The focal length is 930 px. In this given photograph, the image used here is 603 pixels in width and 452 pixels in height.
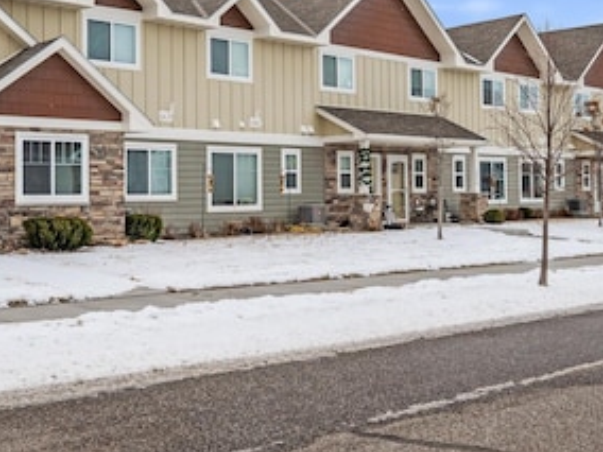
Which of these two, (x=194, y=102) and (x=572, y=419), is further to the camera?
(x=194, y=102)

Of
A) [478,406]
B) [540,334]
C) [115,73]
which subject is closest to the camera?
[478,406]

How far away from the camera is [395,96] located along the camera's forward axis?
32.5 m

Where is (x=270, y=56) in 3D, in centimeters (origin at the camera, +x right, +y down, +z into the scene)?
(-92, -511, 2765)

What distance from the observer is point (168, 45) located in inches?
973

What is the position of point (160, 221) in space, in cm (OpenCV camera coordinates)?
(-358, -11, 2337)

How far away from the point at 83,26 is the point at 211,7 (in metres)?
4.69

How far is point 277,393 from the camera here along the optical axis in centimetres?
795

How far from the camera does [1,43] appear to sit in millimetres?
20460

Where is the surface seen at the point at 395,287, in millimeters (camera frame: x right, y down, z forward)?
(1516, 984, 15533)

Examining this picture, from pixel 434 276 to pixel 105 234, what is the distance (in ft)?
25.3

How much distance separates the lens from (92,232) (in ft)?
66.5

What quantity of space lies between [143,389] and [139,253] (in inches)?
469

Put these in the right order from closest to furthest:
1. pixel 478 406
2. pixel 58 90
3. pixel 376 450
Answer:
1. pixel 376 450
2. pixel 478 406
3. pixel 58 90

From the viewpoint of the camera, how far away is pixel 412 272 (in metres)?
18.2

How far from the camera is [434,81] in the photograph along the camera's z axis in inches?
1341

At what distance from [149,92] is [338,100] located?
7.89 metres

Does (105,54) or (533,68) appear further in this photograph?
(533,68)

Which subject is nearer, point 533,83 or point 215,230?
point 215,230

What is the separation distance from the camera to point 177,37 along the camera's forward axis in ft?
81.9

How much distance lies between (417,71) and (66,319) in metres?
24.0

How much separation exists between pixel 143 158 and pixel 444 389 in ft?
55.8

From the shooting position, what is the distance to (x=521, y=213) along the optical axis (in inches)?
1459
